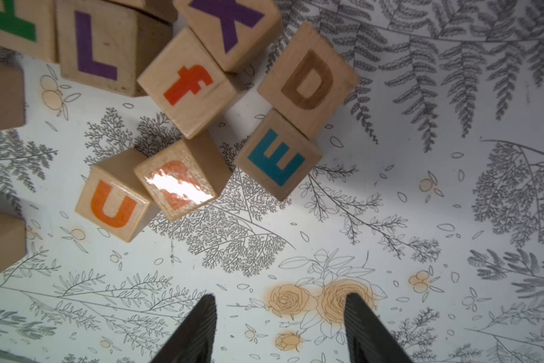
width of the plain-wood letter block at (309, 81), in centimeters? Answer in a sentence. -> Width-wise, the plain-wood letter block at (309, 81) comes in at 2.9 centimeters.
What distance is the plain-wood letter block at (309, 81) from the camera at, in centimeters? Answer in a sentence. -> Along the camera's viewing axis, the plain-wood letter block at (309, 81) is 9.1 centimeters out.
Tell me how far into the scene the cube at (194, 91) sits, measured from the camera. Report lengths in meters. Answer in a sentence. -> In this image, the depth of the cube at (194, 91) is roughly 0.093 meters.
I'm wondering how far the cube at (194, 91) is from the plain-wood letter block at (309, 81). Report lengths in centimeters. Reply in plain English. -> Straight-line distance, the plain-wood letter block at (309, 81) to the cube at (194, 91): 4.6 centimeters.
